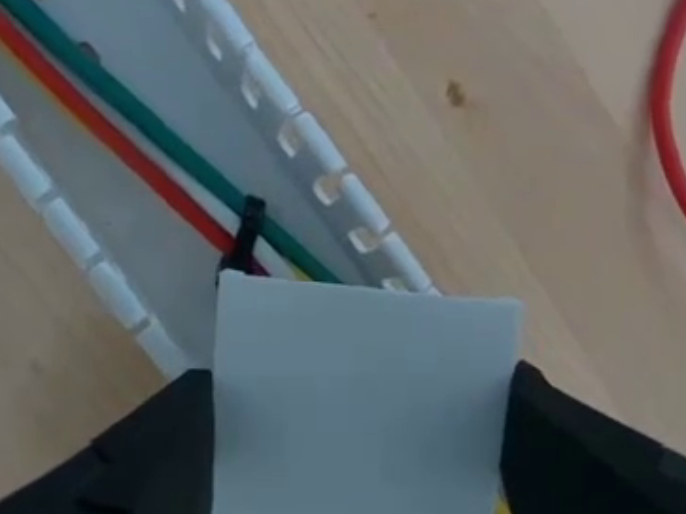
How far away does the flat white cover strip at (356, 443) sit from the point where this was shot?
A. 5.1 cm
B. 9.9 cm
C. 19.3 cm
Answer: B
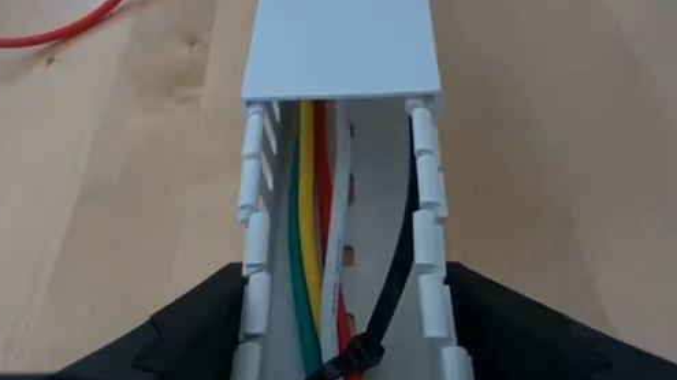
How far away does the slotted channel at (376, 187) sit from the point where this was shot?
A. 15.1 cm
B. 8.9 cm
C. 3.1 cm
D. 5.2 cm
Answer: A
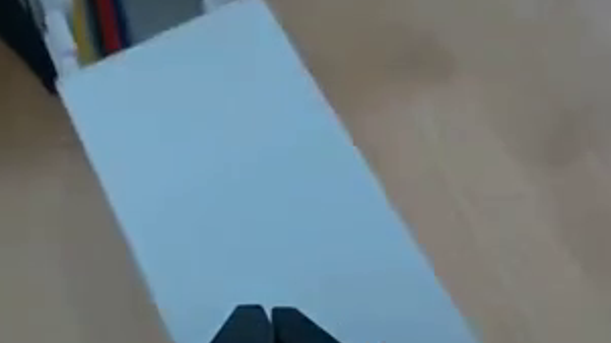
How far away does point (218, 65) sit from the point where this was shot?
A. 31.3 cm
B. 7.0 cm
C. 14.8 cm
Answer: C
